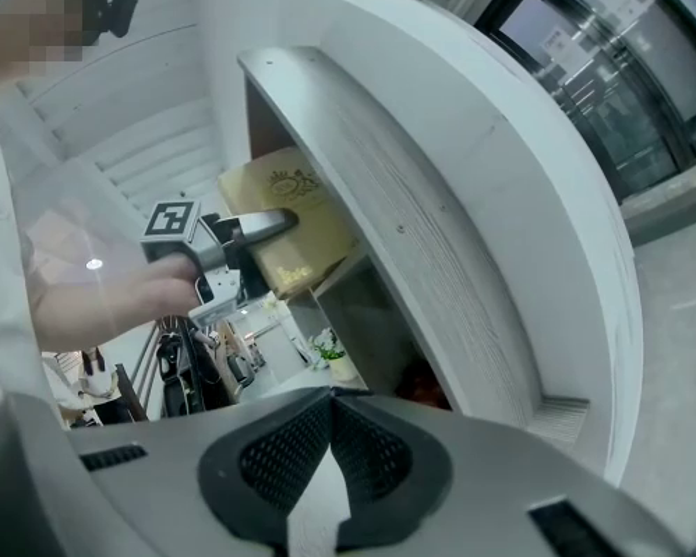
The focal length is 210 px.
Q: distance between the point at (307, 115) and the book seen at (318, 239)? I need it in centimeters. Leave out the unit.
15
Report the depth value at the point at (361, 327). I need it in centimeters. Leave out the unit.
42
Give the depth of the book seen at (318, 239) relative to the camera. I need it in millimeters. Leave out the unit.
276
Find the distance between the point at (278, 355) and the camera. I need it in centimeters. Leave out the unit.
193
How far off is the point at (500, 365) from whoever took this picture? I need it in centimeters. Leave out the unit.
18
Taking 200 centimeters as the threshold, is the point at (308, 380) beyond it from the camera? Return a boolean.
False
